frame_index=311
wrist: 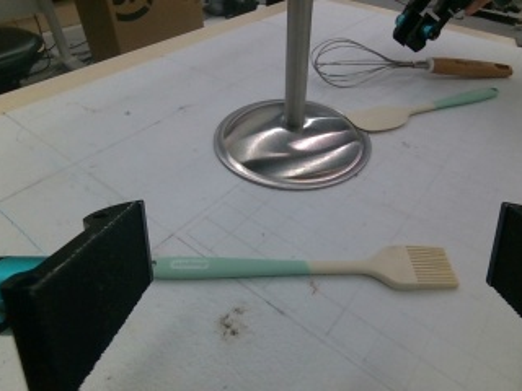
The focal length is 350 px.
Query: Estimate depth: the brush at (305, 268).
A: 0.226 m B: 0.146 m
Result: A
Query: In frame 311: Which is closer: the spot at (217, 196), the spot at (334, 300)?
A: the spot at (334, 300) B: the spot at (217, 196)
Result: A
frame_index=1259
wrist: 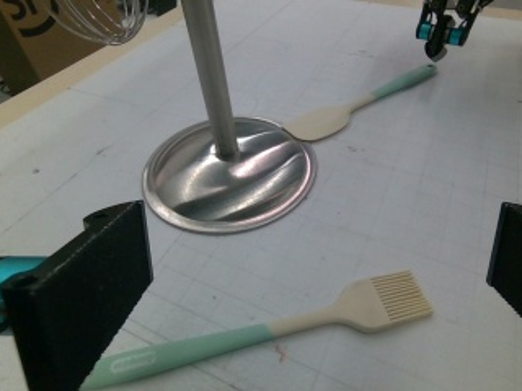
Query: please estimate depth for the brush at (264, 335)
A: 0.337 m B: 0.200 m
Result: B
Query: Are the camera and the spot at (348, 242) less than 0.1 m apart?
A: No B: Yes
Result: A
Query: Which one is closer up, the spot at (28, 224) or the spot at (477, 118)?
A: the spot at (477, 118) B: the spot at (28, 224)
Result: B
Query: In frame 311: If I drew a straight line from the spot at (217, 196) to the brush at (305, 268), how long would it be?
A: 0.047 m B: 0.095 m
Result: B
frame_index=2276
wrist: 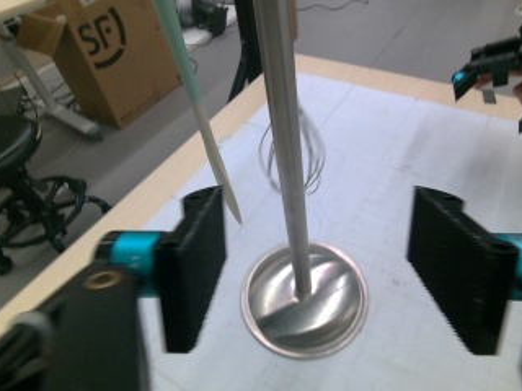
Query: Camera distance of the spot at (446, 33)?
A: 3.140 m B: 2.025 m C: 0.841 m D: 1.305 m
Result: B
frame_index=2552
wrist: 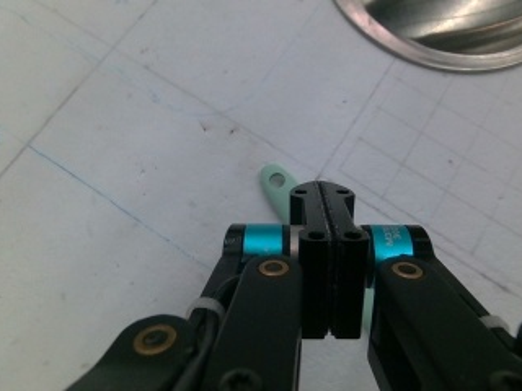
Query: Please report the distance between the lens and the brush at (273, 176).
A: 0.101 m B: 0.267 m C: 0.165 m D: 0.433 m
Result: C
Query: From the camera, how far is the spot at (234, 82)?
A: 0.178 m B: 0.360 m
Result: A
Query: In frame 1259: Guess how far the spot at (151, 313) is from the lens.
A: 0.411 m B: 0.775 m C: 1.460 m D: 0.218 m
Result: D
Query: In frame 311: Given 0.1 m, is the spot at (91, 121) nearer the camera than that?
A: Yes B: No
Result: B
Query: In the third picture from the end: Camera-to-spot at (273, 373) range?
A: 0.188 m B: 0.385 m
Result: A
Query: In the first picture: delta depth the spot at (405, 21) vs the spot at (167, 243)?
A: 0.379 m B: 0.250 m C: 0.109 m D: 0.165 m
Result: D
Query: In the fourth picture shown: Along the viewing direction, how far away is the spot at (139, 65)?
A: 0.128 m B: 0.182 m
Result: B
